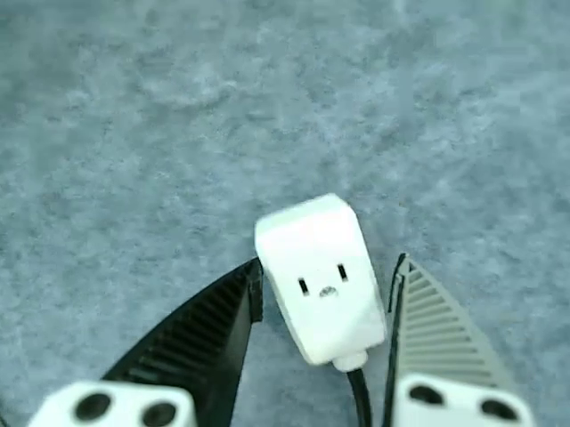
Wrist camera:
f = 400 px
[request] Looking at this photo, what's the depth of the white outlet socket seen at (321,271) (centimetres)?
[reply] approx. 11.6 centimetres
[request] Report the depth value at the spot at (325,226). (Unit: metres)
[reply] approx. 0.113 metres
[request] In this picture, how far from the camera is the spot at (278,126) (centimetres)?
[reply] approx. 12.4 centimetres
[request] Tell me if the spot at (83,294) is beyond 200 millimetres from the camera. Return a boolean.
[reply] false
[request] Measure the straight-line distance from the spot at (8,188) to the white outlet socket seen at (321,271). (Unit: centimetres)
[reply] approx. 10.6 centimetres
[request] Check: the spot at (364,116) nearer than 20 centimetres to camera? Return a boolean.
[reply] true
